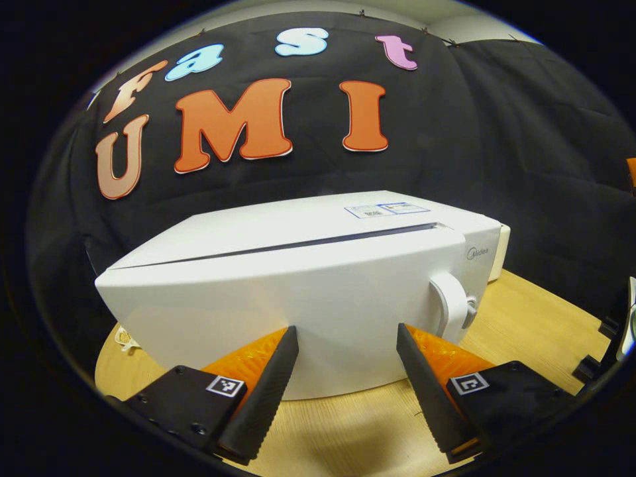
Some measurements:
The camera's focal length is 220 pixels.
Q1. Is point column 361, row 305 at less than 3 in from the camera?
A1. no

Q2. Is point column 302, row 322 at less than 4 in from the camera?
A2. no

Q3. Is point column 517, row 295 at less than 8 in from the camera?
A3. no

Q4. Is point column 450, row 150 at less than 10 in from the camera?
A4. no

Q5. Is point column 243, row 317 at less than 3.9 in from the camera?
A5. no

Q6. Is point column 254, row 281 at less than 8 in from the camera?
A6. yes

